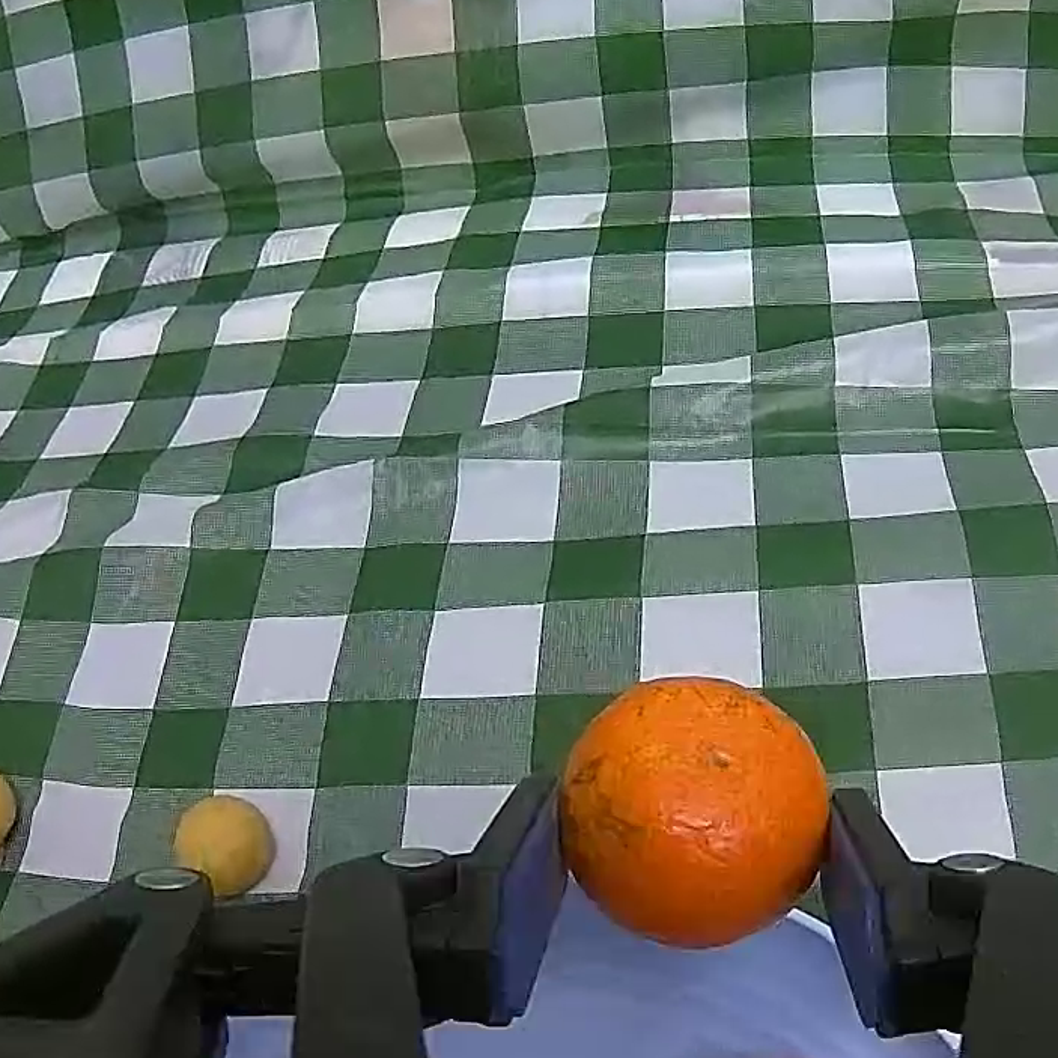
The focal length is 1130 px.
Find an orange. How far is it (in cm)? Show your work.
Pixel: (694, 811)
Edge pixels: (590, 720), (795, 902)
Size in the image = √((795 − 590)² + (902 − 720)²) = 274 px
Real size ≈ 3.5 cm
Depth = focal length × real size / size in the image = 1130 × 3.5 / 274 = 14.4 cm
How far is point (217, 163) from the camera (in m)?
0.464
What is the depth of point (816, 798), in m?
0.139
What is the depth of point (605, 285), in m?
0.427
